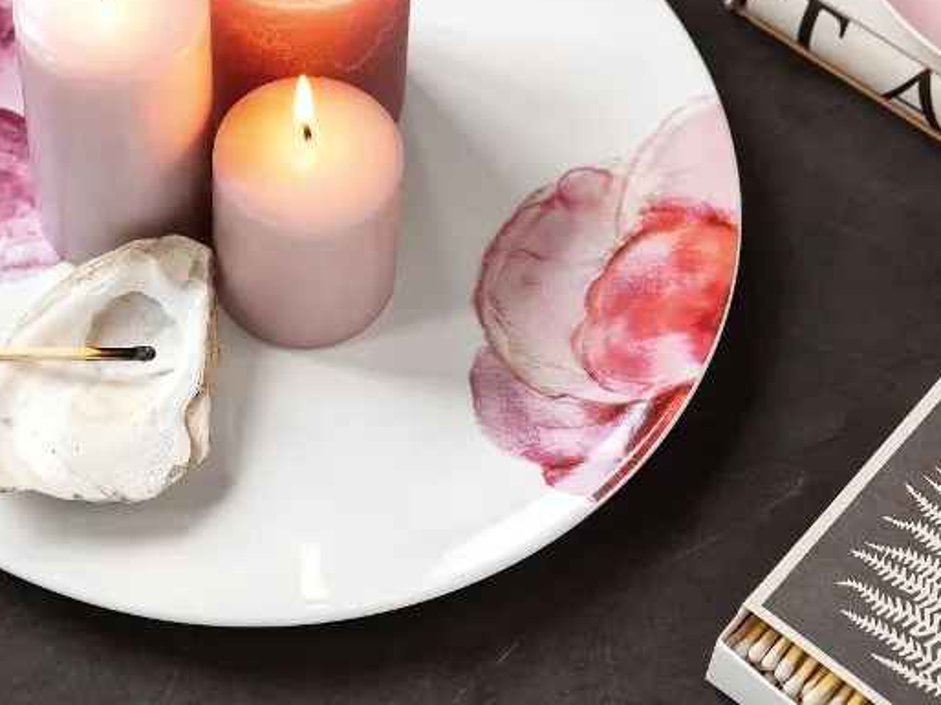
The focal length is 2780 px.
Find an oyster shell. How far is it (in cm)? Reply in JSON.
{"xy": [103, 398], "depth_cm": 86.0}
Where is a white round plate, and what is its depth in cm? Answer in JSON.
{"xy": [302, 438], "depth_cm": 88.7}
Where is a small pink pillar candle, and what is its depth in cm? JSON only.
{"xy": [114, 88], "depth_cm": 85.3}
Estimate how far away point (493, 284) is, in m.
0.92
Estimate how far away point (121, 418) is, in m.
0.86
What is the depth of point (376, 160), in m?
0.86
